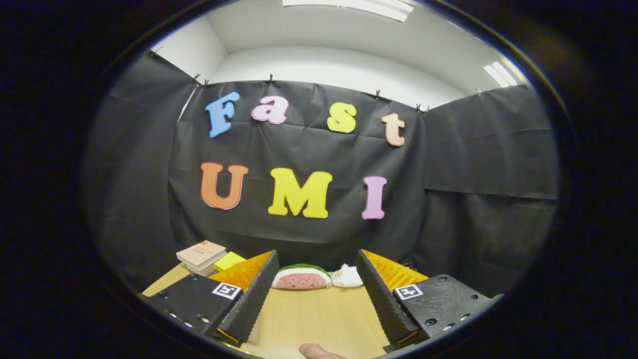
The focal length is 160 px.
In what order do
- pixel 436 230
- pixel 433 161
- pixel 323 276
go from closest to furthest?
pixel 323 276 < pixel 436 230 < pixel 433 161

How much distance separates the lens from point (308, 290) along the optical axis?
599mm

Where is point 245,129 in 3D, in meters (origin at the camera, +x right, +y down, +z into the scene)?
(-0.494, -0.393, 0.882)

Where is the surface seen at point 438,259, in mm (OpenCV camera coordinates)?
(731, 554, 701)

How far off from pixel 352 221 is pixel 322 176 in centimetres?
35.6

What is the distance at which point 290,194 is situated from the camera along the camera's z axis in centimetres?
90.7

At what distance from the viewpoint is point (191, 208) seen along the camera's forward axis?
76.6 cm

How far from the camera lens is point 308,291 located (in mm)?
586

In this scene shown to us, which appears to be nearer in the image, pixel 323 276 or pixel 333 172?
pixel 323 276

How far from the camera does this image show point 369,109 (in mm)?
1015

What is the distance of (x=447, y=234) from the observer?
2.331ft

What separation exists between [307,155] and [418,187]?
0.785m

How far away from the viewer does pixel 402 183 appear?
3.248ft

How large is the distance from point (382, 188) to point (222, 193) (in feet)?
3.296

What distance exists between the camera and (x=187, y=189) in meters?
0.765

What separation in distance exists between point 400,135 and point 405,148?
0.121 meters

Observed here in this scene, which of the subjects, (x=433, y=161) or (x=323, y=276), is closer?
(x=323, y=276)

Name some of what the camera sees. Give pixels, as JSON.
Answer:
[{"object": "wooden table", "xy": [319, 319]}]
